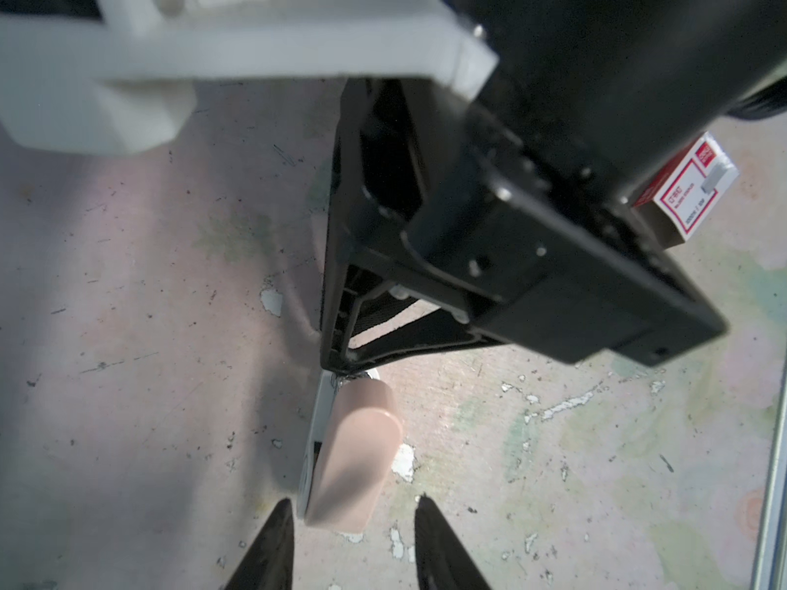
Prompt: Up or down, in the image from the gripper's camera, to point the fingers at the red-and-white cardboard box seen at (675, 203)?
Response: up

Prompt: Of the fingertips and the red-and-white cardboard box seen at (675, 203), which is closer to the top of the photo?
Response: the red-and-white cardboard box seen at (675, 203)

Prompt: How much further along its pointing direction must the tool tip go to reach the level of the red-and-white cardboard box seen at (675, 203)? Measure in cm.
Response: 11.6 centimeters

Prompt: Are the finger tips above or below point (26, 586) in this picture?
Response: above

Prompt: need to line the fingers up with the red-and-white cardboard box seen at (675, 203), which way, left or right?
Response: right

